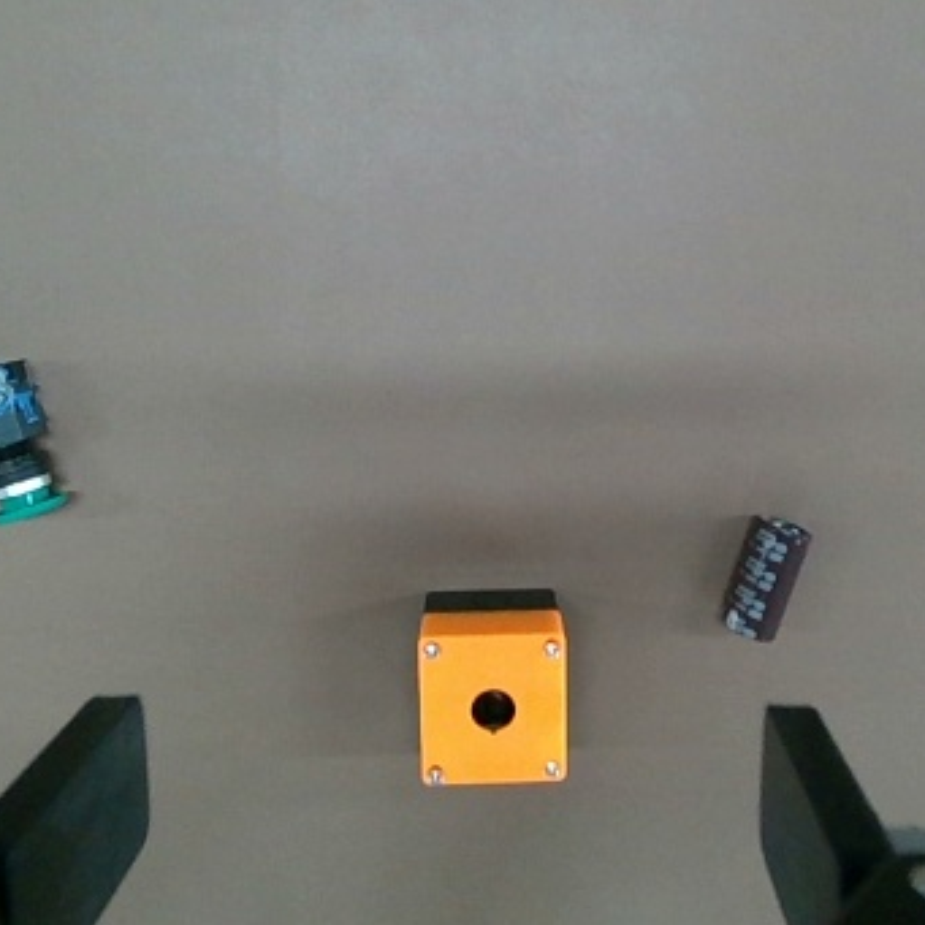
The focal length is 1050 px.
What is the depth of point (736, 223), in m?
0.550
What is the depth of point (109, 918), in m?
0.582
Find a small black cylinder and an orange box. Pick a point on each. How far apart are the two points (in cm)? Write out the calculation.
Small black cylinder: pixel (777, 546), depth ≈ 54.9 cm
Orange box: pixel (492, 644), depth ≈ 51.3 cm
Gap in the image plane ≈ 15.3 cm
Depth gap = 54.9 - 51.3 = 3.6 cm
Distance = √(gap in the image plane² + depth gap²) = √(15.3² + 3.6²) = 15.7 cm
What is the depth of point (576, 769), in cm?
58.5
